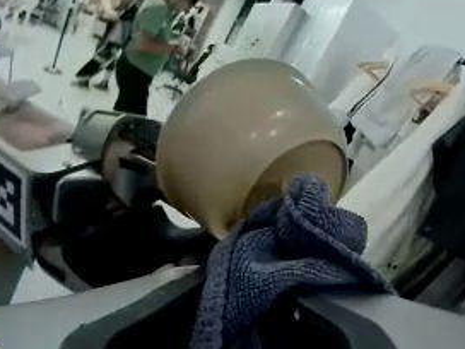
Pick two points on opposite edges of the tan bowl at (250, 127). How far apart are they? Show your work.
Actual size ≈ 9.6 cm
Edge pixels: (157, 173), (331, 115)
Size in pixels = √((331 - 157)² + (173 - 115)²) = 183 px
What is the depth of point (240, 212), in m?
0.119
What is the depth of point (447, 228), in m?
0.432
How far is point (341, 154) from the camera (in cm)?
13.6
